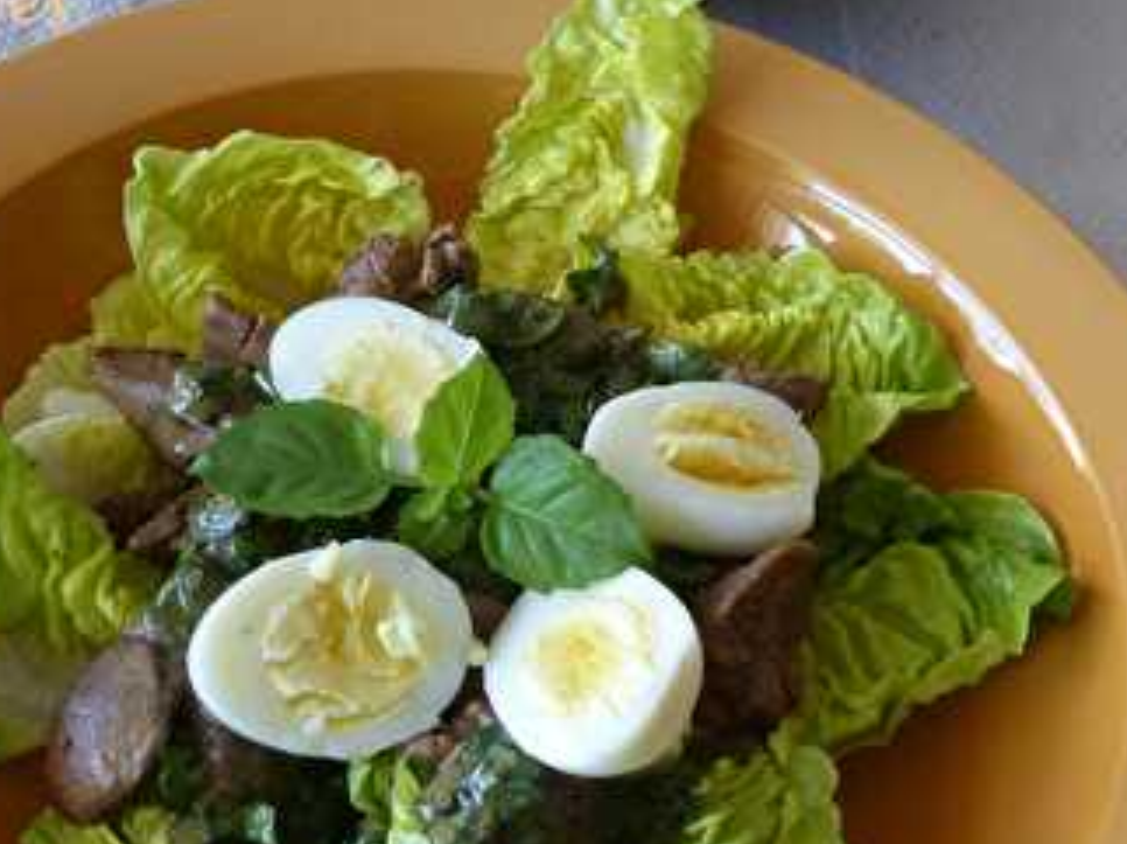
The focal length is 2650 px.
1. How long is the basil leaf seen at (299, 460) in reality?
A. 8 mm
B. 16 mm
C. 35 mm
C
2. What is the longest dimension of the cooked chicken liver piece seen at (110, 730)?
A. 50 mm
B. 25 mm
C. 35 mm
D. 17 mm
C
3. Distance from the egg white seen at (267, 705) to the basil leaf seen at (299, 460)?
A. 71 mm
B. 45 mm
B
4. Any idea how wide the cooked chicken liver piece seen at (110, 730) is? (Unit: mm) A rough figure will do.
20 mm.
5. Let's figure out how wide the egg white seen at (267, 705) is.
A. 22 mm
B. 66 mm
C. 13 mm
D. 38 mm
D
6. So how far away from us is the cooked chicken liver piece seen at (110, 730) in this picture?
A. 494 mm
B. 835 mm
A
